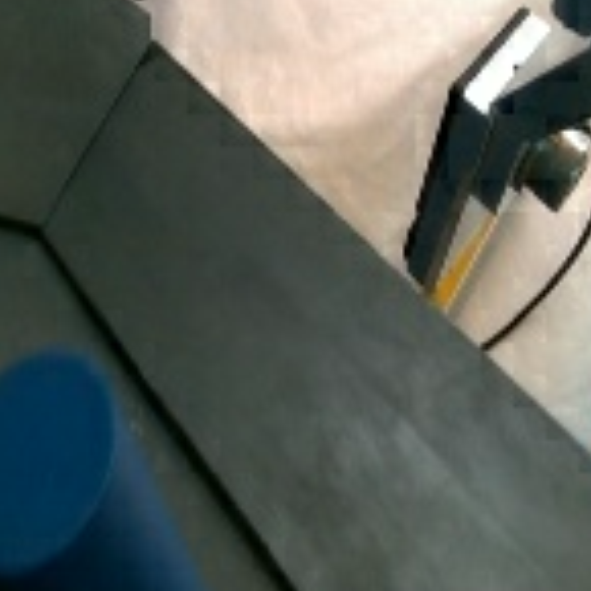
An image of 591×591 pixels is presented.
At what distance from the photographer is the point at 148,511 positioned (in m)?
0.169

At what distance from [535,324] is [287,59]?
31.8cm

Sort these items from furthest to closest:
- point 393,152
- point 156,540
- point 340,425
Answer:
point 393,152 > point 340,425 > point 156,540

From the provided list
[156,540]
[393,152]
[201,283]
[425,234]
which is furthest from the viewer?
[393,152]

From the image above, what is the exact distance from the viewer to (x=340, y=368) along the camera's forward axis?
0.469 meters

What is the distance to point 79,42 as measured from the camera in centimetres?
55.9

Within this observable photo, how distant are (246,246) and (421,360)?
15.2cm

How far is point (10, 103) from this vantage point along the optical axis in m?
0.488

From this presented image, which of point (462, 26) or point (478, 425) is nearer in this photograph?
point (478, 425)

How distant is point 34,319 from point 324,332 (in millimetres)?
207

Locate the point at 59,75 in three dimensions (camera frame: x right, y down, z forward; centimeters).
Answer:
(-20.8, -14.5, 53.6)

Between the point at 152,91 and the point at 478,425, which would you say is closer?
the point at 478,425

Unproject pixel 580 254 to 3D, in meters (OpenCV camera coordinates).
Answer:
(0.237, -0.027, 0.553)

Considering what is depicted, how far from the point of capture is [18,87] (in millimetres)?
497

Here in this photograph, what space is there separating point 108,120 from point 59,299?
0.169m

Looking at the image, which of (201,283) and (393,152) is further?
(393,152)

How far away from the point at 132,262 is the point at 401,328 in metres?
0.213

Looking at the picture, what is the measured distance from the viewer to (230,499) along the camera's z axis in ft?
1.370

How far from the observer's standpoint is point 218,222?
52.8cm

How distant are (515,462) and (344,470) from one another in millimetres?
114

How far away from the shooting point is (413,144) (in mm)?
608

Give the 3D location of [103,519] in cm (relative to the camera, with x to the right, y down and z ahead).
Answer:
(-4.2, 3.7, 14.1)

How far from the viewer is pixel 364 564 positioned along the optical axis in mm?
403
